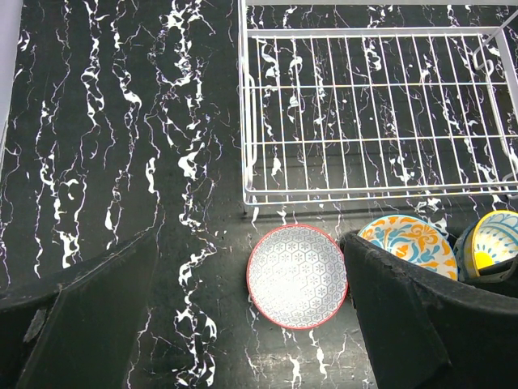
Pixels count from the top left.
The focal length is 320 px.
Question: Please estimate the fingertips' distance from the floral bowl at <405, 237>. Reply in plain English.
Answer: Measured from the fingertips, the floral bowl at <405, 237> is 31.7 cm away.

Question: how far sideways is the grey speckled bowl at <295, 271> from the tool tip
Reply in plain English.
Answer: Seen from the wrist camera, the grey speckled bowl at <295, 271> is offset from the fingertips by 5.4 cm right.

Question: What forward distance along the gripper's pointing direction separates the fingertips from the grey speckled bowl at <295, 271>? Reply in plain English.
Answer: The remaining forward travel before the fingers are even with the grey speckled bowl at <295, 271> is 10.1 cm.

